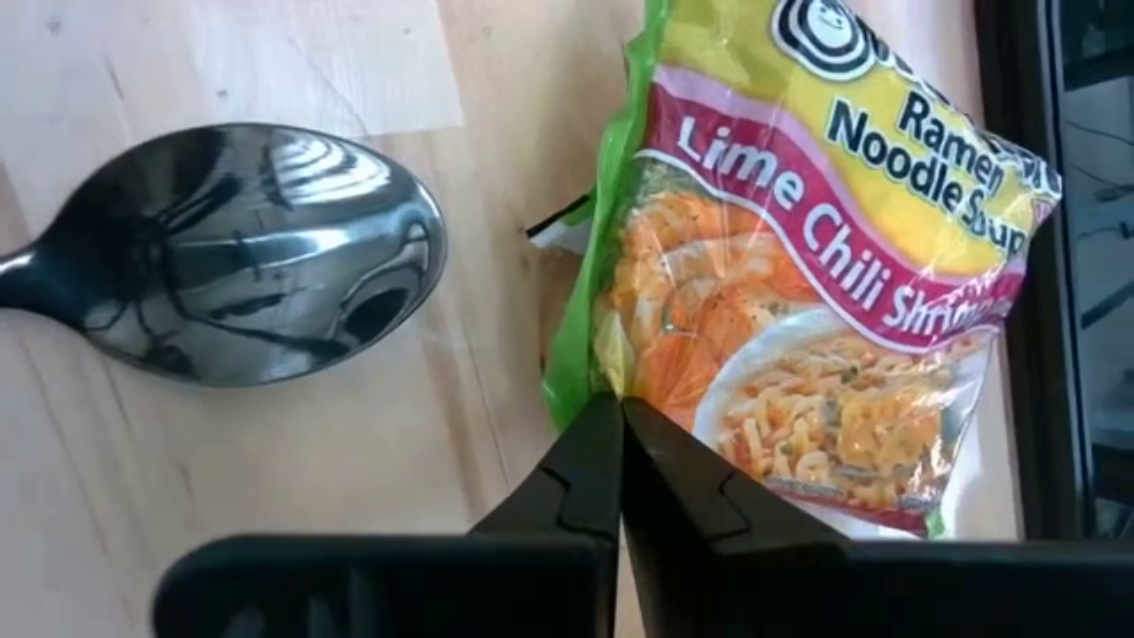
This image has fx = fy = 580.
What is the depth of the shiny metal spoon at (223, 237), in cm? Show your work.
Actual span: about 3.7 cm
Opposite edges: (223, 124), (223, 387)
Apparent span = 387 - 124 = 263 px
Distance = focal length * actual span / apparent span = 580 * 3.7 / 263 = 8.2 cm
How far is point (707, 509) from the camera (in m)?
0.063
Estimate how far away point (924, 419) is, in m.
0.126
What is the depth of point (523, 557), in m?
0.034
